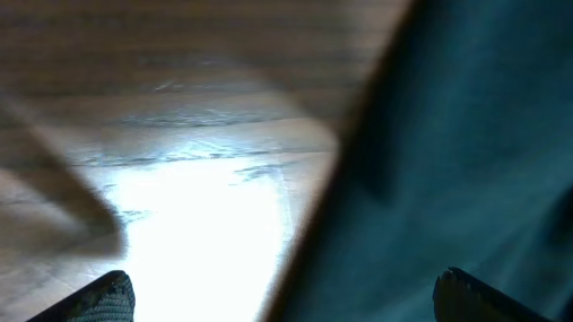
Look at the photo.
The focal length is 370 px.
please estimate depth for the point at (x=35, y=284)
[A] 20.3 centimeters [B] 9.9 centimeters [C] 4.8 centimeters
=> B
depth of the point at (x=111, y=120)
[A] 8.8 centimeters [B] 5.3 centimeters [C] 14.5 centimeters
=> A
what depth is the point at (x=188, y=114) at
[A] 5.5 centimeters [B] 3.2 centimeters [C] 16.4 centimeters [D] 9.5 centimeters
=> D
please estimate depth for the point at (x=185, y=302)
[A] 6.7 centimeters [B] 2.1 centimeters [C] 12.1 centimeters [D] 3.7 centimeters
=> C
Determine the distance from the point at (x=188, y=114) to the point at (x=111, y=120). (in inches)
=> 0.7 inches
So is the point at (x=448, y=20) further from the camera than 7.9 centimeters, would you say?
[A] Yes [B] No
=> A
